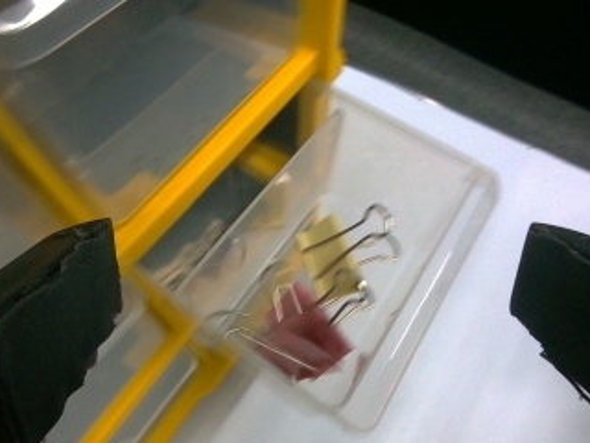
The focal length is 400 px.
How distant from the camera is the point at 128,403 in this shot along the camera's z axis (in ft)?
0.631

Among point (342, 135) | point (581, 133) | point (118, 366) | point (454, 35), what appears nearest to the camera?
point (118, 366)

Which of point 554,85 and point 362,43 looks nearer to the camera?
point 554,85

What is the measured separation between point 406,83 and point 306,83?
1095 mm

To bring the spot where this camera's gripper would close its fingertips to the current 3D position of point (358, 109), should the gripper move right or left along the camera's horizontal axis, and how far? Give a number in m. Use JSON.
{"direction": "right", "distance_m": 0.025}

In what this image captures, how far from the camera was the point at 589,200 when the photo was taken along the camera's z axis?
40.1 centimetres

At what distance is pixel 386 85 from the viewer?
0.467 metres

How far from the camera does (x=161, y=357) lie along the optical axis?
0.666ft

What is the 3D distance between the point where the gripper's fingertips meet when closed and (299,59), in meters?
0.100

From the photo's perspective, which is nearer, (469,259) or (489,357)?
(489,357)

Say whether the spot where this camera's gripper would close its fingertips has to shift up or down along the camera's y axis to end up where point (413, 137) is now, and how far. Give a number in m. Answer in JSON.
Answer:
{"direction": "up", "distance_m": 0.045}

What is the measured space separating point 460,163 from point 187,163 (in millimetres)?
115

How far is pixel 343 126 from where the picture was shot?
0.655 feet

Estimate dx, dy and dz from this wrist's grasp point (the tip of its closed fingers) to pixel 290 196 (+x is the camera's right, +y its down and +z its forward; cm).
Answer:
(-0.7, -2.0, 8.1)

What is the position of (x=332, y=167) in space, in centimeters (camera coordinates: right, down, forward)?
(2.1, -3.0, 22.5)

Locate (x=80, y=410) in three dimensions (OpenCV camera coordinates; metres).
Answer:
(-0.092, 0.081, 0.167)

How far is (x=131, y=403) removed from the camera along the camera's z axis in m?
0.193

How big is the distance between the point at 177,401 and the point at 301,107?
214 mm

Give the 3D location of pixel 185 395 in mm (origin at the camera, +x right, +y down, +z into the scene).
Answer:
(-78, 123, 279)

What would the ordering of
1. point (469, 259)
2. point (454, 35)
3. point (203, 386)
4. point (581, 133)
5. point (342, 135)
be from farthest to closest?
point (454, 35) → point (581, 133) → point (469, 259) → point (203, 386) → point (342, 135)

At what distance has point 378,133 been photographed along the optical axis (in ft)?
0.625

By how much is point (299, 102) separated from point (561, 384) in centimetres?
30.0

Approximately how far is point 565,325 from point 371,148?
0.134 m

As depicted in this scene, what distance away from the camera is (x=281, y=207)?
0.626 ft

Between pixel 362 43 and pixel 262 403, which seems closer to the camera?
pixel 262 403

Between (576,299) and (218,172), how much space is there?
11.8 centimetres

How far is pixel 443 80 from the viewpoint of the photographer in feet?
3.900
